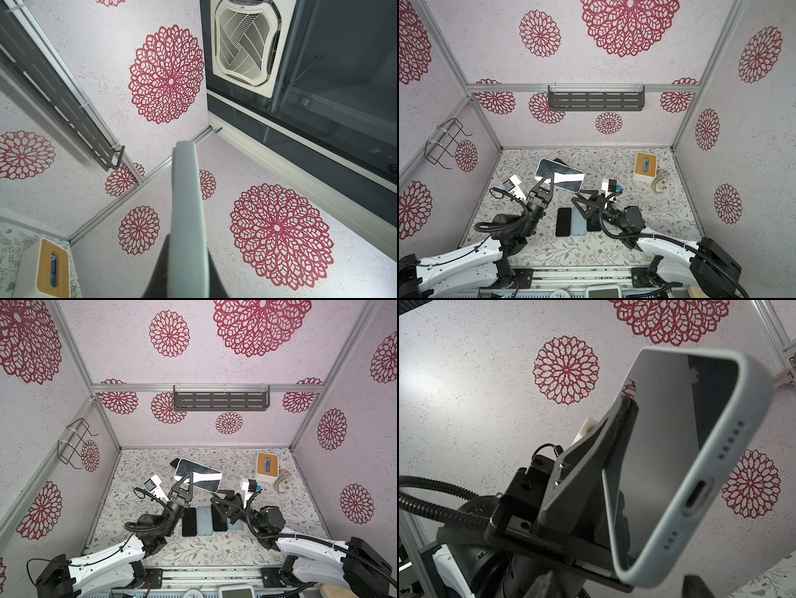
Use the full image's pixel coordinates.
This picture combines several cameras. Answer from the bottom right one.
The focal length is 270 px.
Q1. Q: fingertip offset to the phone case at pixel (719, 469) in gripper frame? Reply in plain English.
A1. To get to the phone case at pixel (719, 469): 2.7 cm right, 4.8 cm up and 0.2 cm back.

